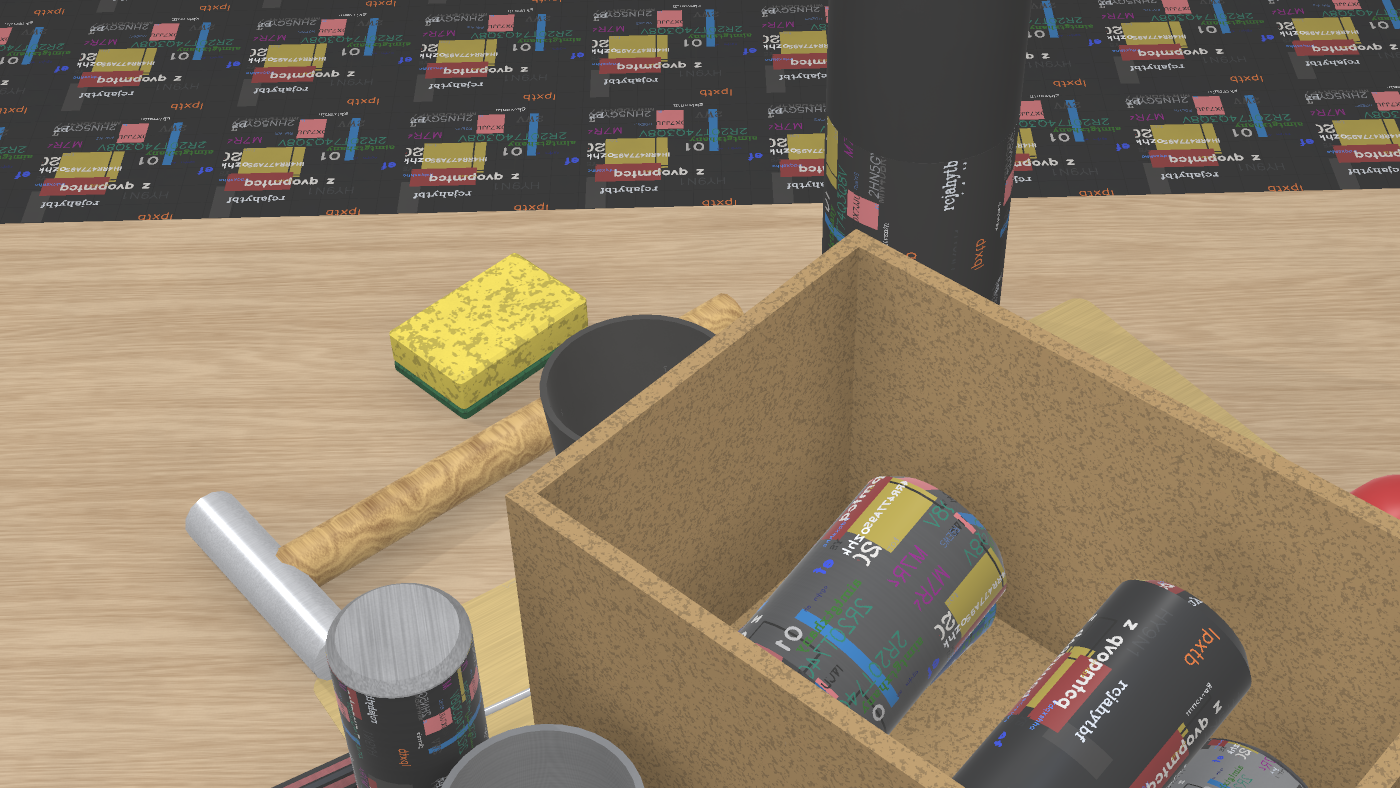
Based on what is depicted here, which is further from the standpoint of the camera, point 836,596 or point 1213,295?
point 1213,295

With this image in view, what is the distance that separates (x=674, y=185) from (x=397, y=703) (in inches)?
71.98

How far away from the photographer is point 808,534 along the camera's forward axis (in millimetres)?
922

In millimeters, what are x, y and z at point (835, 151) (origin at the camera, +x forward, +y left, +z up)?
(923, -61, 110)

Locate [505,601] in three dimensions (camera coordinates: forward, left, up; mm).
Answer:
(922, 88, -94)

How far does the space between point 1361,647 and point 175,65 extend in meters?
2.249

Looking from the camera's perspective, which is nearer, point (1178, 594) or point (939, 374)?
point (1178, 594)

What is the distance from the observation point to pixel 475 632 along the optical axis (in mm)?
910

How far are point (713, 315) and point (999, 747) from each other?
0.354 meters

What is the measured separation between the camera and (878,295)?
0.840 metres

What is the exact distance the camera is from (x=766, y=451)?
0.854m

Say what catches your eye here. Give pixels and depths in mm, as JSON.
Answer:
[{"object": "sponge", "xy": [487, 334], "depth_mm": 1013}]

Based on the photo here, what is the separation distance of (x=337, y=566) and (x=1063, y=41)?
198.9 centimetres

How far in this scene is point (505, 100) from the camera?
2.650m

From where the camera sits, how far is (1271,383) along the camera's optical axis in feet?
3.326

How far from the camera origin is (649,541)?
0.815m

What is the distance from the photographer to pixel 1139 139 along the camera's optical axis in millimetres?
2560
